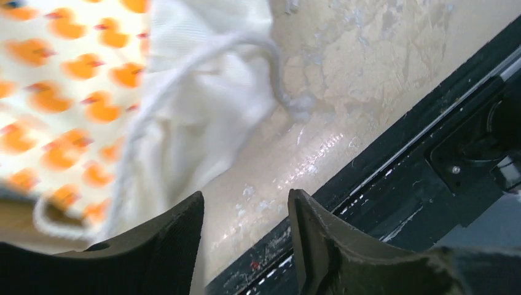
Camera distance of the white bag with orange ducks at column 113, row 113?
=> 0.141 metres
